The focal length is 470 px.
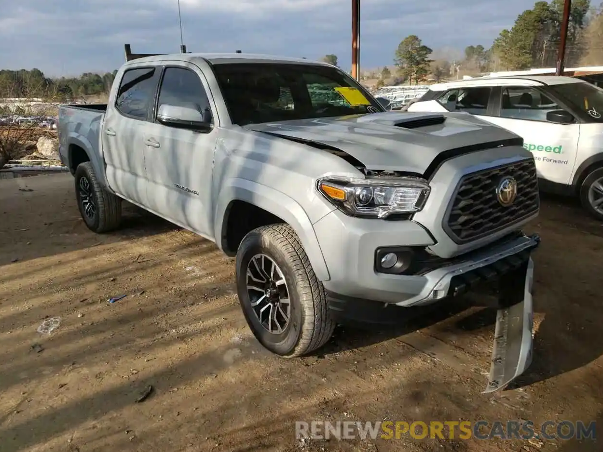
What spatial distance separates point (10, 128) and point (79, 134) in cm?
729

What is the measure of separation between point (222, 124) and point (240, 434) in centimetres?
200

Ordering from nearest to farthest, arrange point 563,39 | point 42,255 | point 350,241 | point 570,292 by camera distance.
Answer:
1. point 350,241
2. point 570,292
3. point 42,255
4. point 563,39

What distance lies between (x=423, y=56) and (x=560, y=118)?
14.6 m

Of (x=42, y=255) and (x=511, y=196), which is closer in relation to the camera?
(x=511, y=196)

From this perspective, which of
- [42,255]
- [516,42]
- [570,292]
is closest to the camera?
[570,292]

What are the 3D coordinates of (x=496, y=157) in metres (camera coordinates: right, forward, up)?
(1.10, 2.63, 0.39)

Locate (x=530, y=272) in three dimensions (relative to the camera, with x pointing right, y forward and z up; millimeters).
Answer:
(1425, 2905, -292)

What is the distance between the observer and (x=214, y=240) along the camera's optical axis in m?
3.39

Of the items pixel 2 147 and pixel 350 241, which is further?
pixel 2 147

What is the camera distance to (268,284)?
292cm

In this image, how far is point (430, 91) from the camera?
7741 millimetres

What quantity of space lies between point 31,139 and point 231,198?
11.1 m

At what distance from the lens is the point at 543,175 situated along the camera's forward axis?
6.21 m

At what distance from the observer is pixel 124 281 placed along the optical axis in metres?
4.21

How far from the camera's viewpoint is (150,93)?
4.17 metres

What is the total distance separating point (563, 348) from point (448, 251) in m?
1.29

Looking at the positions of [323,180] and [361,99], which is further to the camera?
[361,99]

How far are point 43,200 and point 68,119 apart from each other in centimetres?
216

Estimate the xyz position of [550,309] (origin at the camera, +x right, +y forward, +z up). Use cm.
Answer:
(187, 350, -63)

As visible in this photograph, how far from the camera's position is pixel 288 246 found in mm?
2626

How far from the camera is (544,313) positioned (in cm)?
345

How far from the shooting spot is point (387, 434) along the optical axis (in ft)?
7.66
